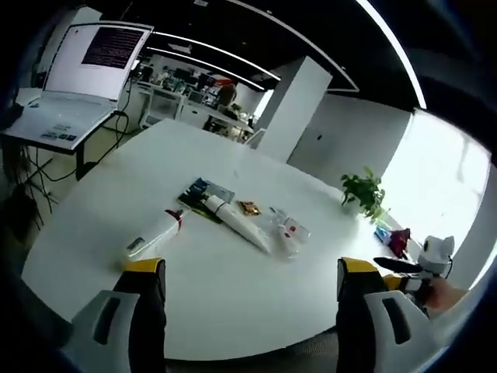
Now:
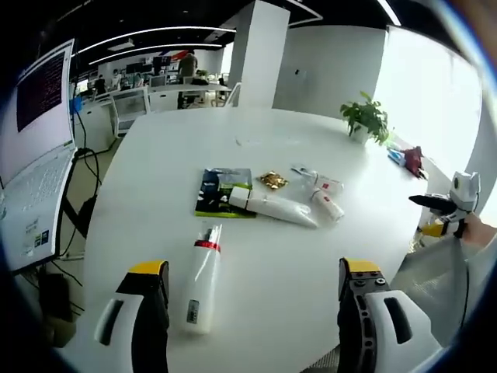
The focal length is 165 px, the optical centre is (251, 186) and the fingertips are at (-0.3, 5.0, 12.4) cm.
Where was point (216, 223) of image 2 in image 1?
[188, 212]
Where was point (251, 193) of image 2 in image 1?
[225, 205]
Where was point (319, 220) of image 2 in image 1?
[274, 250]
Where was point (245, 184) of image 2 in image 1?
[224, 200]
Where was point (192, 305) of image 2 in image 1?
[138, 240]
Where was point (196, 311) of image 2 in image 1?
[137, 245]
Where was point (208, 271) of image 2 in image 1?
[164, 229]
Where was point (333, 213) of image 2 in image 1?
[288, 248]
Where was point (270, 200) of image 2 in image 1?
[237, 216]
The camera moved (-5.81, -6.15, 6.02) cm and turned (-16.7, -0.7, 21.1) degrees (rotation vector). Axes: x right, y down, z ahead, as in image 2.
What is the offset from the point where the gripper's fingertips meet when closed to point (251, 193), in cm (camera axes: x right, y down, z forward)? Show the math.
Match in image 1: (225, 205)
Lens distortion: small
With the camera's turn undone = (225, 205) rotated by (16.7, 0.7, -21.1) degrees = (227, 165)
Parallax in y = 165 - 193 = -28 px
Pixels from centre = 165 - 186 = -21 px
Depth = (focal length * move down - pixels from centre * move ahead) / parallax = (165 * (-6.15) - (-21) * 6.02) / (-28) = (-1014.75 - (-126.42)) / (-28) = -888.33 / (-28) = 31.7 cm
Right of the camera = (x - centre x) * depth / focal length = (251 - 251) * 31.7 / 165 = 0.0 cm
Down from the camera = (y - centre y) * depth / focal length = (193 - 186) * 31.7 / 165 = 1.3 cm
Offset = (right, down, depth) - fingertips = (0.0, 1.3, 31.7) - (-0.3, 5.0, 12.4) = (0.3, -3.7, 19.3) cm
If I closed now, would that point be between the fingertips? no
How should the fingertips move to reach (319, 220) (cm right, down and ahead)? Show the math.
Match in image 1: (274, 250)
Lens distortion: too large to triangulate
Depth ~ 32.6 cm
Right of the camera ~ 14.5 cm
Down from the camera ~ 7.2 cm
Offset = (right, down, depth) - fingertips = (14.5, 7.2, 32.6) - (-0.3, 5.0, 12.4) = (14.8, 2.2, 20.2) cm
If I closed now, would that point be between the fingertips? no
